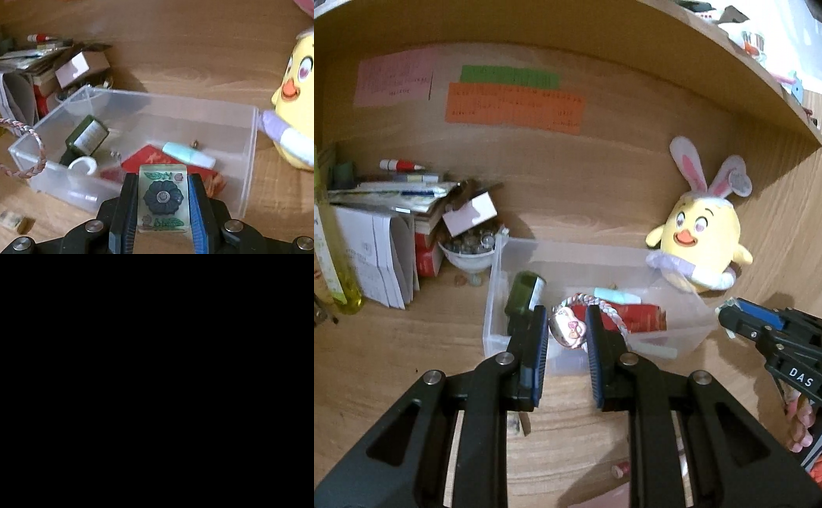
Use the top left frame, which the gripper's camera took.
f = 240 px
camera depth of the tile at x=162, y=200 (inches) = 4.2
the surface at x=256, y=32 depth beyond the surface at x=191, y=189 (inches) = 8.4
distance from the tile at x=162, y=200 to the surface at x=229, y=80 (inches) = 12.4
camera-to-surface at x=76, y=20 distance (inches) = 16.0
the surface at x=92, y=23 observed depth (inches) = 15.8
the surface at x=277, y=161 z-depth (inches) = 11.5
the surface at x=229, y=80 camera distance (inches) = 14.8
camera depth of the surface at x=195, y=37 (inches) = 14.1
